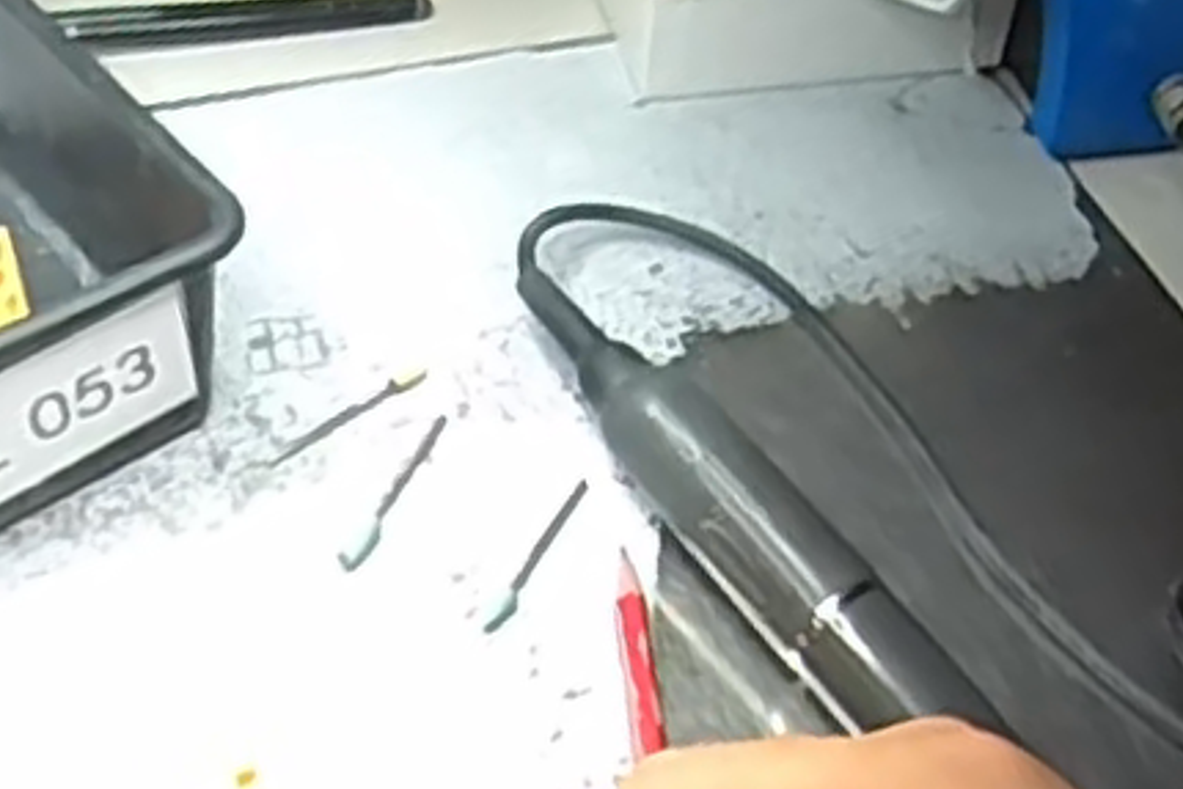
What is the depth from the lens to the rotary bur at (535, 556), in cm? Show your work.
Edge pixels: (585, 479), (489, 634)
Physical size across the view ~ 4.2 cm
Size in pixels = sqrt((585 - 489)**2 + (634 - 479)**2) = 182 px
Focal length ~ 1600 px
Depth = focal length * physical size / size in pixels = 1600 * 4.2 / 182 = 36.9 cm
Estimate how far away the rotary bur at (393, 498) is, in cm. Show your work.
Edge pixels: (448, 419), (344, 571)
Physical size across the view ~ 4.4 cm
Size in pixels = sqrt((448 - 344)**2 + (571 - 419)**2) = 184 px
Depth = focal length * physical size / size in pixels = 1600 * 4.4 / 184 = 38.3 cm
